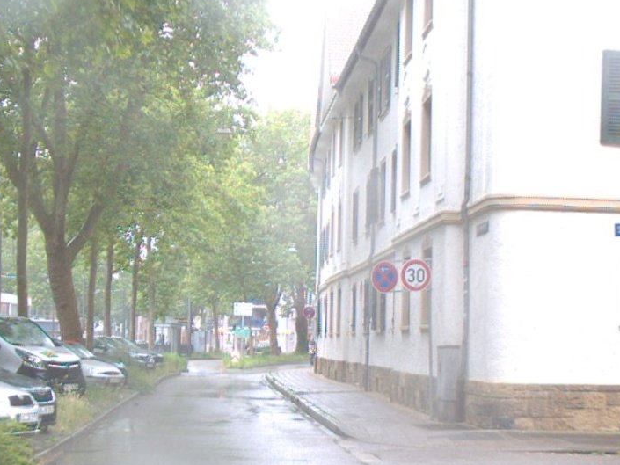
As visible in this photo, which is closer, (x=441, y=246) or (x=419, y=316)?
(x=441, y=246)

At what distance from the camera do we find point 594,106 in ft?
80.9

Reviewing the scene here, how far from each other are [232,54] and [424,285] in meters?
13.8

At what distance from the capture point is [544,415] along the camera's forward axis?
78.9ft

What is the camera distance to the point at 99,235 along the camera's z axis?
2099 inches

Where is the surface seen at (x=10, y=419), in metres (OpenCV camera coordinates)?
(-3.59, 2.14, 16.82)

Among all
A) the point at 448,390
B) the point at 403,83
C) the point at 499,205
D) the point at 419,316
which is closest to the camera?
the point at 499,205

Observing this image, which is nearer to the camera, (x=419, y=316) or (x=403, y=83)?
(x=419, y=316)

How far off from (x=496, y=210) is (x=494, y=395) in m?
3.00

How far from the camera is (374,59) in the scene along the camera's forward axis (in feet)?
143

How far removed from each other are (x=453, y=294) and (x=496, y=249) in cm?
295

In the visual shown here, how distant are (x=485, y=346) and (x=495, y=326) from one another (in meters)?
0.53

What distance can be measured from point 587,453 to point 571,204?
4755mm

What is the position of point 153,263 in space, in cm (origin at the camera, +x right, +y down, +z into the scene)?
(-784, 147, 7112)

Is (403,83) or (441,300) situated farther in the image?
(403,83)

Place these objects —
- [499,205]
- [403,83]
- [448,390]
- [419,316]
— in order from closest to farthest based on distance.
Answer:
[499,205] → [448,390] → [419,316] → [403,83]

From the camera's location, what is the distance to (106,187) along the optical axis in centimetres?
4452

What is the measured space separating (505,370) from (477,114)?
191 inches

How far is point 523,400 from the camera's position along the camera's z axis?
78.9 feet

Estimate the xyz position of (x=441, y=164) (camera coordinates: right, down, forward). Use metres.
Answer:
(2.58, -1.25, 28.27)

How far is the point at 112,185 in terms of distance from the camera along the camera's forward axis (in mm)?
44243

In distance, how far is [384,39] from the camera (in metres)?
40.6

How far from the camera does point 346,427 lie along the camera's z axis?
1077 inches
